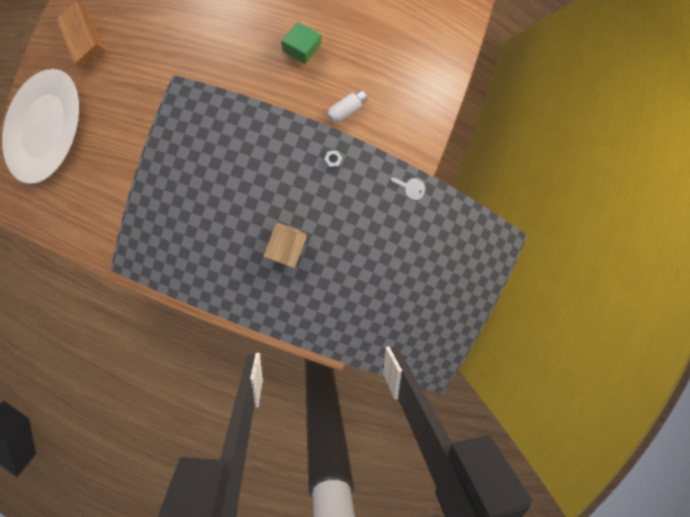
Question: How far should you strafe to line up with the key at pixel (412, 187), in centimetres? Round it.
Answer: Should be 14 cm right.

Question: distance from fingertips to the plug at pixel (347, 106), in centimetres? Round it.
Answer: 33 cm in a straight line.

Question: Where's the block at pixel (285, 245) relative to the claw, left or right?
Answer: Left, as far as I can tell.

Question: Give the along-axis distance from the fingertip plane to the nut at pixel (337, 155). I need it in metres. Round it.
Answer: The nut at pixel (337, 155): 0.27 m.

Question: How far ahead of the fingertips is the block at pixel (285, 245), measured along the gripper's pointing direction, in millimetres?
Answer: 244 mm along the approach axis.

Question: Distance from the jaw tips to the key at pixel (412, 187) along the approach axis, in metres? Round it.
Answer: 0.28 m in the pointing direction.

